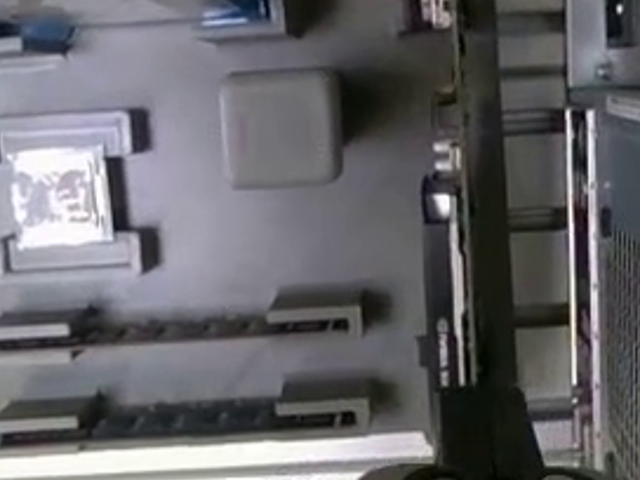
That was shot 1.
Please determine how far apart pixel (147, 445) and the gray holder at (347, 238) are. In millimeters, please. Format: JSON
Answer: {"estimate_mm": 114}
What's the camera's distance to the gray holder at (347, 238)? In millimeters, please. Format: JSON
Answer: {"estimate_mm": 369}
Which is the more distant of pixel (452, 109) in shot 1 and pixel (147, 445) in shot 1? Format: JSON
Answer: {"estimate": "pixel (147, 445) in shot 1"}
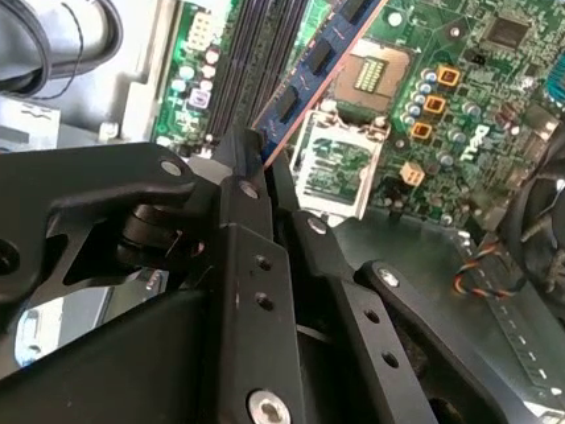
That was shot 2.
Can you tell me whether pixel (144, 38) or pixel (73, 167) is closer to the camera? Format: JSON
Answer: {"estimate": "pixel (73, 167)"}
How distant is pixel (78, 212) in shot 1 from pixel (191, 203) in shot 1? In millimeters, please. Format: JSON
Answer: {"estimate_mm": 42}
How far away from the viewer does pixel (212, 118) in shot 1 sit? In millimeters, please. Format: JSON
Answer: {"estimate_mm": 365}
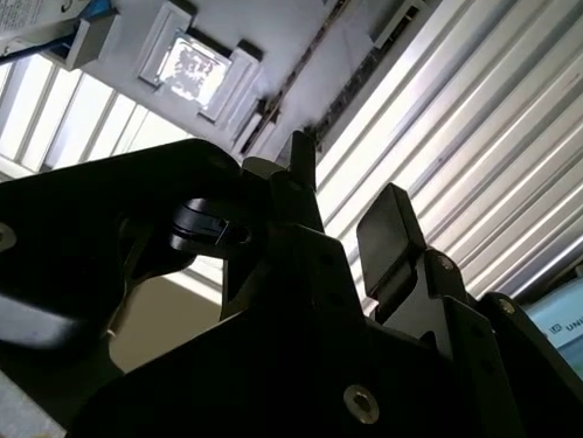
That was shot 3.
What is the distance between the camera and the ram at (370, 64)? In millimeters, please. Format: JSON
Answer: {"estimate_mm": 287}
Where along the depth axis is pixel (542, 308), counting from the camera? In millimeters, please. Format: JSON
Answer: {"estimate_mm": 356}
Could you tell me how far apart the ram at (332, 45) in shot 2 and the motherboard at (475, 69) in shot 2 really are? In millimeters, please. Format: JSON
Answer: {"estimate_mm": 212}
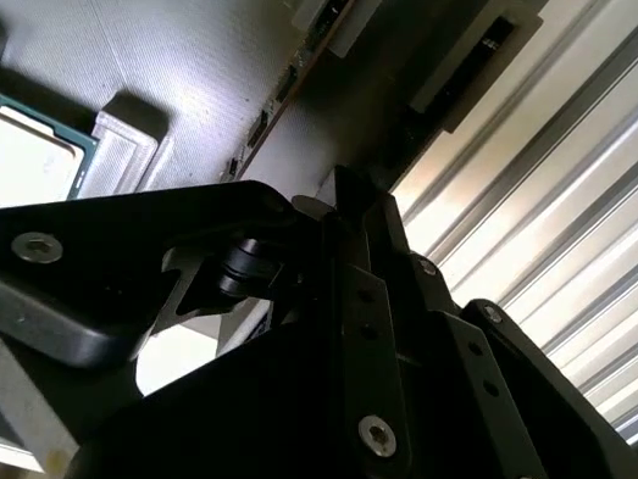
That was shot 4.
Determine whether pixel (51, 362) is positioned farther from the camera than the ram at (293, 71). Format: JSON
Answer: {"estimate": false}
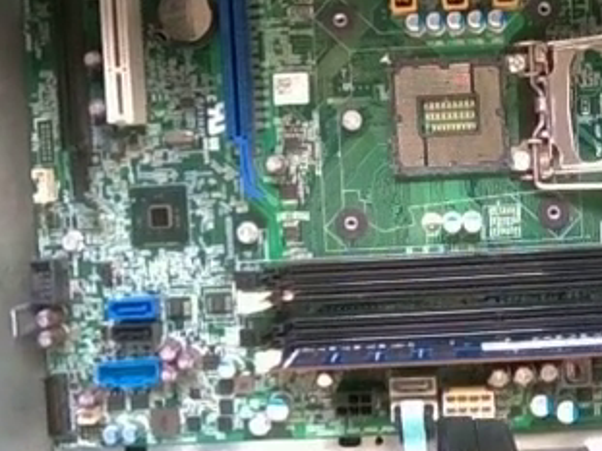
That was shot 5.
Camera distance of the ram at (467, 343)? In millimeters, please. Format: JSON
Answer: {"estimate_mm": 266}
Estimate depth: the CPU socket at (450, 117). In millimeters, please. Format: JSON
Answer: {"estimate_mm": 276}
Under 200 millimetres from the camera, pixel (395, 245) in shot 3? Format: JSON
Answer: {"estimate": true}
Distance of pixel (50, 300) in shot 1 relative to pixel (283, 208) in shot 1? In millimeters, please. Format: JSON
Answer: {"estimate_mm": 99}
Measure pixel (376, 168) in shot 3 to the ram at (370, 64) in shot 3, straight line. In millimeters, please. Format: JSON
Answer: {"estimate_mm": 79}
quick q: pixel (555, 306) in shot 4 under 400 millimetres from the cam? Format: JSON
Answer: {"estimate": true}
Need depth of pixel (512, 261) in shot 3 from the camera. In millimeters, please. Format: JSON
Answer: {"estimate_mm": 373}
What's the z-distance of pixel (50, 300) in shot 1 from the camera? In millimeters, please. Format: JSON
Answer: {"estimate_mm": 383}
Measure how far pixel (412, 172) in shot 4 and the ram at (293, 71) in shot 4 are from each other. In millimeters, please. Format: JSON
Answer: {"estimate_mm": 56}
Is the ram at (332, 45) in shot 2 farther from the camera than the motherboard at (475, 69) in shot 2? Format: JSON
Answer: {"estimate": false}
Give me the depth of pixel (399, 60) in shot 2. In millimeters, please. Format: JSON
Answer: {"estimate_mm": 311}
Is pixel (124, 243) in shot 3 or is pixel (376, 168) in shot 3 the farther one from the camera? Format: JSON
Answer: {"estimate": "pixel (376, 168) in shot 3"}
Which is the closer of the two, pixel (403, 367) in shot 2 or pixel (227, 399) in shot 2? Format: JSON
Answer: {"estimate": "pixel (227, 399) in shot 2"}
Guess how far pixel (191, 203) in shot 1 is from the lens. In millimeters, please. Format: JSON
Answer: {"estimate_mm": 372}
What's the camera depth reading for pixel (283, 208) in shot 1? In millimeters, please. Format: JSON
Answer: {"estimate_mm": 369}
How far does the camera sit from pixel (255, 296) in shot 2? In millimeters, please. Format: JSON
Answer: {"estimate_mm": 84}
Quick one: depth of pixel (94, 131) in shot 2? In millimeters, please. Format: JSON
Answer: {"estimate_mm": 337}
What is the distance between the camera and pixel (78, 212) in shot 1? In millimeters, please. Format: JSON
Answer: {"estimate_mm": 367}
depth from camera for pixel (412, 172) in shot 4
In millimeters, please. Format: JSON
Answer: {"estimate_mm": 161}
